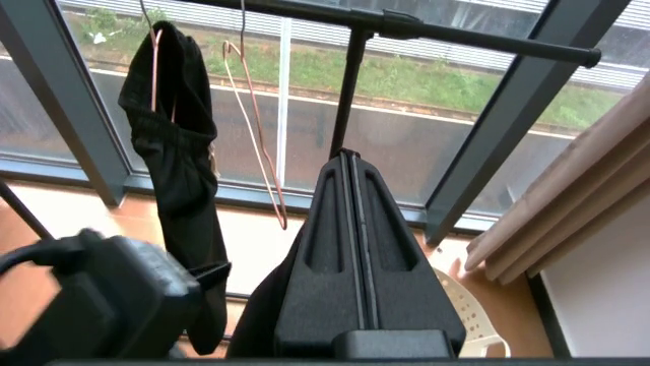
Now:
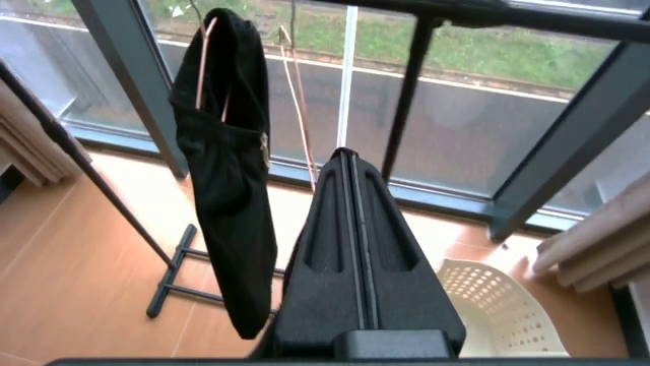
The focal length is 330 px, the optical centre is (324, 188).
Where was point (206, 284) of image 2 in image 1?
hidden
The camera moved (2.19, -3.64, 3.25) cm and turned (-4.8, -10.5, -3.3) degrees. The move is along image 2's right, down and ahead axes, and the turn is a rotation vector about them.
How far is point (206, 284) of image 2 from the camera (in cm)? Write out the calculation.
Match in image 1: hidden, so can't triangulate
Depth ≈ 120.7 cm
